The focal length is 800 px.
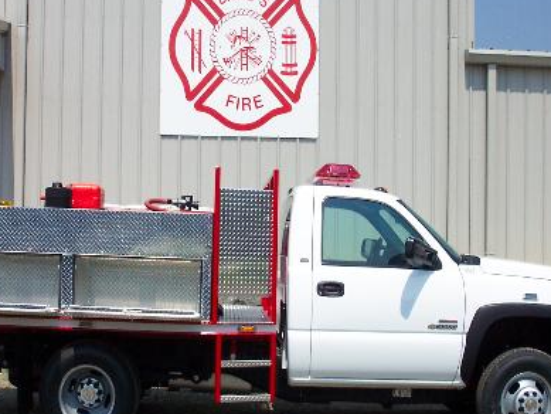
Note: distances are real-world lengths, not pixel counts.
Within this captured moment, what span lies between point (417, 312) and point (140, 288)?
7.33 ft

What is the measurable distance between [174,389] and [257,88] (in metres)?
5.36

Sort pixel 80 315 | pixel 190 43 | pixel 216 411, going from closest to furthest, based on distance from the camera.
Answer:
pixel 80 315 → pixel 216 411 → pixel 190 43

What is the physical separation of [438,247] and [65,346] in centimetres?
318

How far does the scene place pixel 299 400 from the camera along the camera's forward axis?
6648mm

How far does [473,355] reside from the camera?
653 cm

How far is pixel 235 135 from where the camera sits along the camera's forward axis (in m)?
11.0

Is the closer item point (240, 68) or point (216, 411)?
point (216, 411)

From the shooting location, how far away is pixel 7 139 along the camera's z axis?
35.8 feet

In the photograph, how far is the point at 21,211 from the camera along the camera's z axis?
20.5 feet

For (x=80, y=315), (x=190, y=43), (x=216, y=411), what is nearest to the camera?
(x=80, y=315)

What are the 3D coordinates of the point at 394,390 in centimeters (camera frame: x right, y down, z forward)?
(98, 151, 661)

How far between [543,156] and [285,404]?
573 cm

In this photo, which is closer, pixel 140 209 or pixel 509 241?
pixel 140 209

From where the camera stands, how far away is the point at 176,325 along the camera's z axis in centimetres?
632

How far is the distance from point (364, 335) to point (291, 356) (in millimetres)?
619

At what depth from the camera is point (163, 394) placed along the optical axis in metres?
8.54

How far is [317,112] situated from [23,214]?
18.8 feet

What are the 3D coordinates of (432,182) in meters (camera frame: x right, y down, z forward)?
(2.21, -0.35, 11.45)

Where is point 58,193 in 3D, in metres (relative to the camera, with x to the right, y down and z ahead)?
(-1.80, -0.11, 6.56)

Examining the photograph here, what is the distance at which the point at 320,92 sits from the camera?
11.2m

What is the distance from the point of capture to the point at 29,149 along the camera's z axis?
10933 mm

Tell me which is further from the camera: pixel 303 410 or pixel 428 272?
pixel 303 410
